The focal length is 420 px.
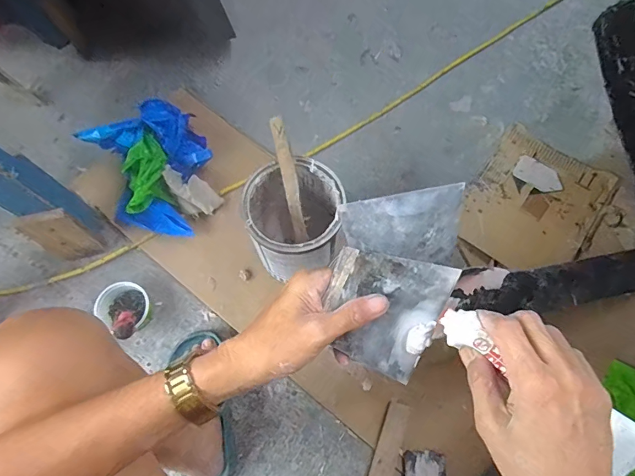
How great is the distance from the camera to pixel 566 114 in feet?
3.120

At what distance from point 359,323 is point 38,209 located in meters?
0.629

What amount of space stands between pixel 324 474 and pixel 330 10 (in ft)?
3.429

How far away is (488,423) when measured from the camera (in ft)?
0.870

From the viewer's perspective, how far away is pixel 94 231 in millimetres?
804

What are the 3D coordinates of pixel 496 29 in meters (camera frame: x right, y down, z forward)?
(0.444, -0.513, 1.042)

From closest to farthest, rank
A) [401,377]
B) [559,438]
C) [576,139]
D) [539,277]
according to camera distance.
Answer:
[559,438]
[401,377]
[539,277]
[576,139]

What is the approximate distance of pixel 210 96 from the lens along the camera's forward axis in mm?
988

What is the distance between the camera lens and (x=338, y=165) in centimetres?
89.5

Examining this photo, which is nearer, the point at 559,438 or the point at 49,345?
the point at 559,438

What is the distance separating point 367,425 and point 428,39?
2.891 ft

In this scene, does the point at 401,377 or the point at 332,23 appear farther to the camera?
the point at 332,23

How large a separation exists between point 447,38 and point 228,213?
67.5 centimetres

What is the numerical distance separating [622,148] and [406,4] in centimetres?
61.4

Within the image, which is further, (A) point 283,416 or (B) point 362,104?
(B) point 362,104

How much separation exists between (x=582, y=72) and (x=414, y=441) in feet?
3.014

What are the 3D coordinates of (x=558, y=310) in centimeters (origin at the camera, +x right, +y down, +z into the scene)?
(41.2, 12.4, 68.2)

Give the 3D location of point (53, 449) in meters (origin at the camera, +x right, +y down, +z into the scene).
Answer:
(-0.181, 0.146, 0.291)

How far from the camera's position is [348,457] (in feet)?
2.333

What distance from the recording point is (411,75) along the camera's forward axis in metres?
0.989

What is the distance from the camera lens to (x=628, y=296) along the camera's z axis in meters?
0.751

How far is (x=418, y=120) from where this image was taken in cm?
94.2

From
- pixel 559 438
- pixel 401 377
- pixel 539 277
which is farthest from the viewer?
pixel 539 277
